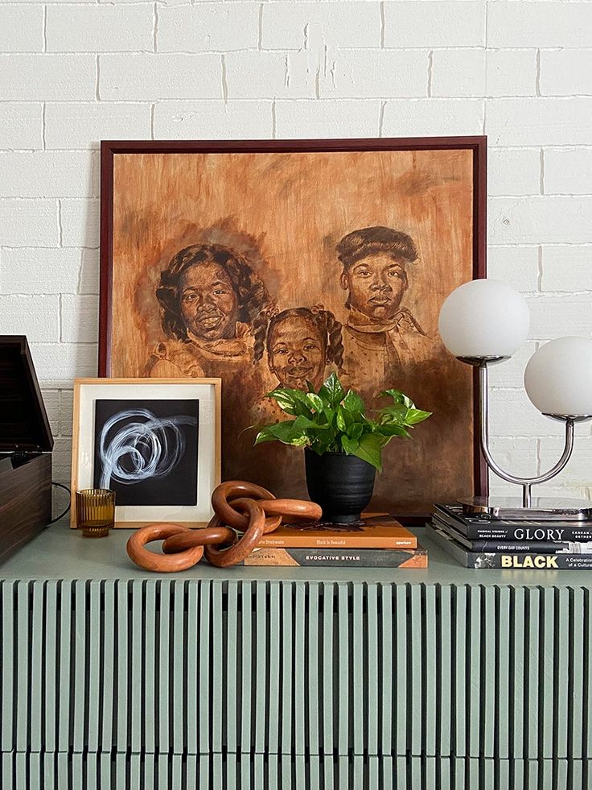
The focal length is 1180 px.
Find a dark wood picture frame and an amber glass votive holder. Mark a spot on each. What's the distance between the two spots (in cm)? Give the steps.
Dark wood picture frame: at (269, 149), depth ≈ 203.2 cm
Amber glass votive holder: at (95, 511), depth ≈ 189.8 cm
Gap in the image plane ≈ 67.2 cm
Depth gap = 203.2 − 189.8 = 13.4 cm
Distance = √(gap in the image plane² + depth gap²) = √(67.2² + 13.4²) = 68.5 cm
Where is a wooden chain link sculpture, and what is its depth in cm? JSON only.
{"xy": [220, 530], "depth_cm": 170.8}
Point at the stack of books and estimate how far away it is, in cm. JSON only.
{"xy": [341, 544], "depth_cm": 171.3}
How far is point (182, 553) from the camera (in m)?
1.680
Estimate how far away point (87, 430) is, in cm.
198.2
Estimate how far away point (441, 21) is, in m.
2.030
